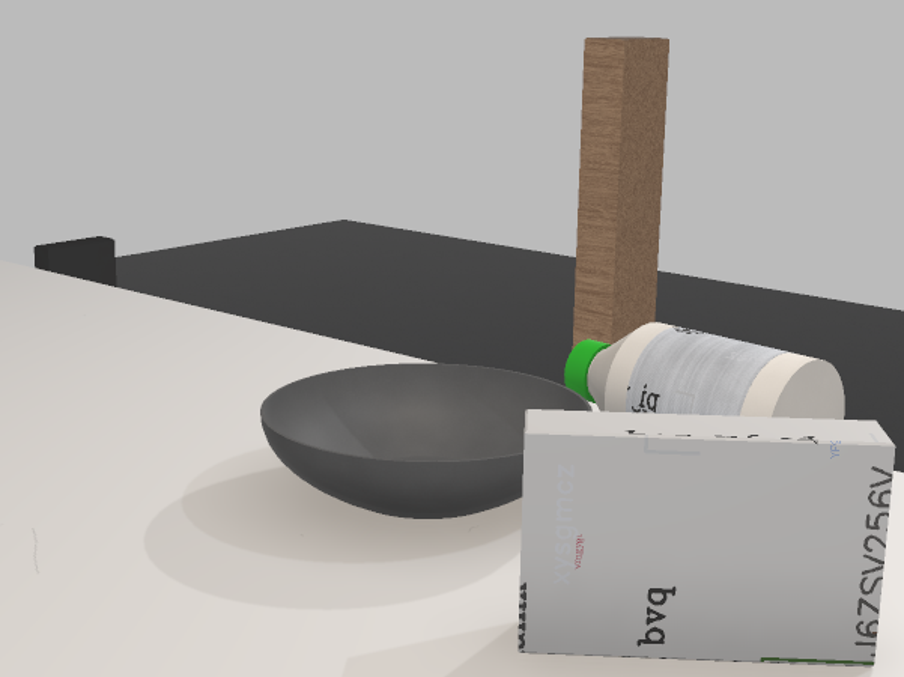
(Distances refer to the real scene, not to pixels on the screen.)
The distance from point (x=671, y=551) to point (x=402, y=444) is 8.8 inches.
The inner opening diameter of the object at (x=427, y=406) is 5.5 inches.
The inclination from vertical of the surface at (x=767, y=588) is 0°.
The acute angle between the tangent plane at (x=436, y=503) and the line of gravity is 47°.
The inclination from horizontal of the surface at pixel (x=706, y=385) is 58°.
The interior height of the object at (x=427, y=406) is 1.4 inches.
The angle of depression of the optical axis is 14°.
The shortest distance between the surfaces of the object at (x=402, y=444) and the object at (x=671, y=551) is 2.5 inches.
